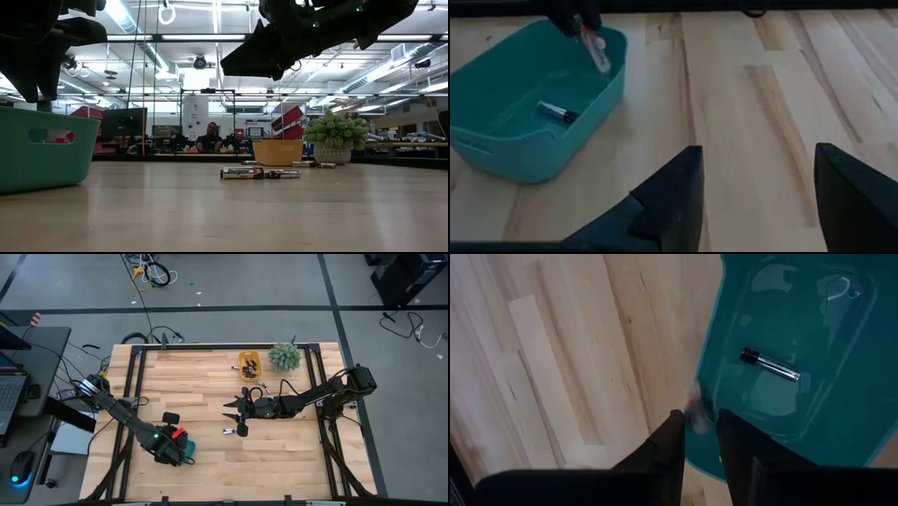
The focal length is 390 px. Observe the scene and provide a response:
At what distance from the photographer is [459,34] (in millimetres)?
473

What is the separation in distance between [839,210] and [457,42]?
0.48 metres

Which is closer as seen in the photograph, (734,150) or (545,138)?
(545,138)

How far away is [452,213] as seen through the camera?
0.29m

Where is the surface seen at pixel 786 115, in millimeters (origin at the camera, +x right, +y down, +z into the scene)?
(107, -11, 357)

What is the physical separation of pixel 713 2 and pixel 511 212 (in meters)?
0.35

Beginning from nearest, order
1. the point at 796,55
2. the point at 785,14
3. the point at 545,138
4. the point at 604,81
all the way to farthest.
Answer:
1. the point at 545,138
2. the point at 604,81
3. the point at 796,55
4. the point at 785,14

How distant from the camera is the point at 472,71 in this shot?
32.3 centimetres

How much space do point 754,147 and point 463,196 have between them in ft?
0.74

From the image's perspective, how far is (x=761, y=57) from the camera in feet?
1.40

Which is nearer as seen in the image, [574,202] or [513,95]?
[574,202]

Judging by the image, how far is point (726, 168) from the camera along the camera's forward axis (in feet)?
1.02

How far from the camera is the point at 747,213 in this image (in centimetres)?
28.1

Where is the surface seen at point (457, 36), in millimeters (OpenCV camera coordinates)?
(-251, -106, 469)

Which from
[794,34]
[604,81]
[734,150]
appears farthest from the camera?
[794,34]

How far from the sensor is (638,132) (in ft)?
1.13

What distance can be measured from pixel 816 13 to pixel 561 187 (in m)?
0.40

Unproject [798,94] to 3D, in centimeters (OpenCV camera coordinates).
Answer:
(12.6, -3.2, 37.7)

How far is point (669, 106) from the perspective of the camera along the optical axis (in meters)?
0.37

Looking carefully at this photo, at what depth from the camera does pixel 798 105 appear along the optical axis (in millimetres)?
366

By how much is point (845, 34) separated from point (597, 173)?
350 millimetres

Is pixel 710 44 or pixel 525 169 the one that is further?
pixel 710 44

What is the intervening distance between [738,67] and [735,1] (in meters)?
0.13
